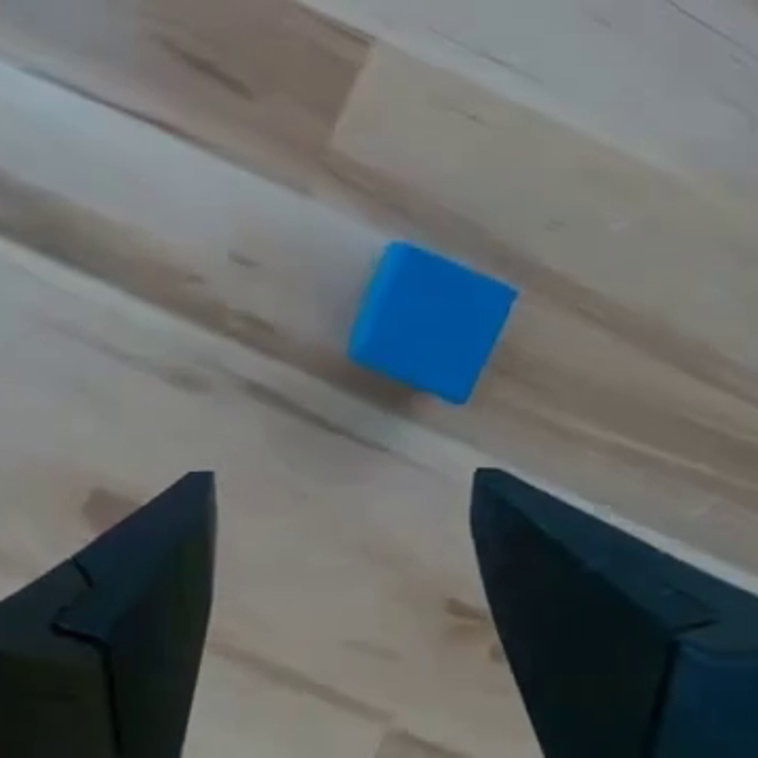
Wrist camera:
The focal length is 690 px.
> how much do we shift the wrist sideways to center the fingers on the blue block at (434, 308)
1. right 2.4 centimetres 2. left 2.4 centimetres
1
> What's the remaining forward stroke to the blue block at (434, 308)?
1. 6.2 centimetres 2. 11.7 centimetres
1
